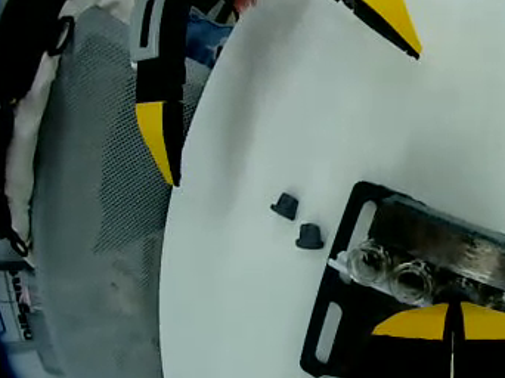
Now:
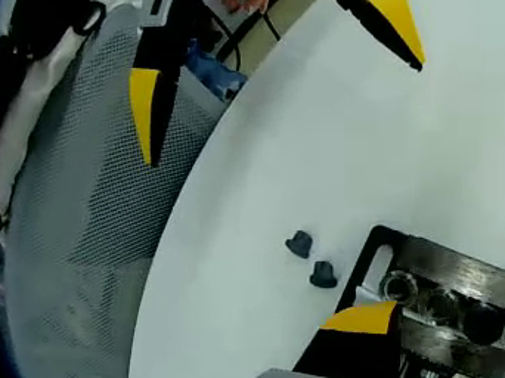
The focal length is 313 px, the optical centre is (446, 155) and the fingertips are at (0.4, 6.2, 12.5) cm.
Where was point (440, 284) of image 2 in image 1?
[417, 257]
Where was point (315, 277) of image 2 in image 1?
[302, 240]
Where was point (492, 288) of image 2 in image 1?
[474, 261]
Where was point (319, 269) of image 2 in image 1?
[305, 231]
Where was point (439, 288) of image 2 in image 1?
[415, 261]
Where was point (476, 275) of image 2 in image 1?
[459, 248]
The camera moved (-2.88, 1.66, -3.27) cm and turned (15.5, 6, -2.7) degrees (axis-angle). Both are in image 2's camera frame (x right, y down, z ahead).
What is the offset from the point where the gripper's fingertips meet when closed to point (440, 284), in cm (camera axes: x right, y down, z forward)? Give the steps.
In image 1: (417, 257)
Lens distortion: small
With the camera's turn undone = (417, 257) rotated by (-15.5, -6, 2.7) degrees = (369, 363)
Disparity in y = 363 − 284 = 79 px
Pixels from centre = 363 − 155 = 208 px
Depth = (focal length × move down − pixels from centre × move ahead) / disparity = (313 × 1.66 − 208 × (-3.27)) / 79 = (519.58 − (-680.16)) / 79 = 1199.74 / 79 = 15.2 cm
Right of the camera ≈ -0.3 cm
Down from the camera ≈ 6.7 cm
From the fingertips = (right, down, depth) − fingertips = (-0.3, 6.7, 15.2) − (0.4, 6.2, 12.5) = (-0.7, 0.5, 2.7) cm
Between the fingers? no
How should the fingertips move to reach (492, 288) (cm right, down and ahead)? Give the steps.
In image 1: (474, 261)
Lens distortion: large, but it has little effect on this depth
With the camera's turn undone = (474, 261) rotated by (-15.5, -6, 2.7) degrees = (435, 368)
Disparity in y = 368 − 288 = 80 px
Pixels from centre = 368 − 155 = 213 px
Depth = (focal length × move down − pixels from centre × move ahead) / disparity = (313 × 1.66 − 213 × (-3.27)) / 80 = (519.58 − (-696.51)) / 80 = 1216.09 / 80 = 15.2 cm
Right of the camera ≈ 2.4 cm
Down from the camera ≈ 7.0 cm
From the fingertips = (right, down, depth) − fingertips = (2.4, 7.0, 15.2) − (0.4, 6.2, 12.5) = (2.0, 0.8, 2.7) cm
Between the fingers? no
